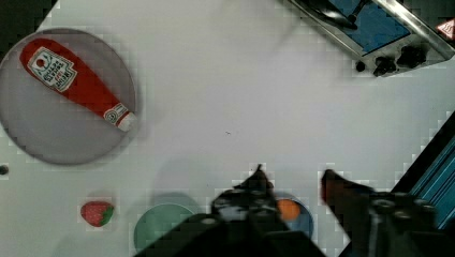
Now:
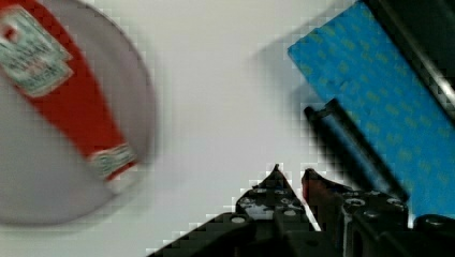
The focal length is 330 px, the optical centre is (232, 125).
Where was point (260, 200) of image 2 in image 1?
on the gripper
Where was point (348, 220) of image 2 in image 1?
on the gripper
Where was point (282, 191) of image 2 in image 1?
on the gripper
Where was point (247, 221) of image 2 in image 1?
on the gripper
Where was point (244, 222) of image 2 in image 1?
on the gripper
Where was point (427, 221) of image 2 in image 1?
on the gripper
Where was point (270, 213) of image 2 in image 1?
on the gripper
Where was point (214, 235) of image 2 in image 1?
on the gripper
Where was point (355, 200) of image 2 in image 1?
on the gripper
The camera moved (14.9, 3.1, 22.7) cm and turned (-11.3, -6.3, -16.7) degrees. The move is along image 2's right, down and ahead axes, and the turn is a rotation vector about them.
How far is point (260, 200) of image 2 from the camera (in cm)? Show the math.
Same point in image 1: it moves with the camera, so can't triangulate
Depth by eye ≈ 12.6 cm
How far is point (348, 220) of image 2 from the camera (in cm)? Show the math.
Same point in image 1: it moves with the camera, so can't triangulate
Depth by eye ≈ 12.4 cm
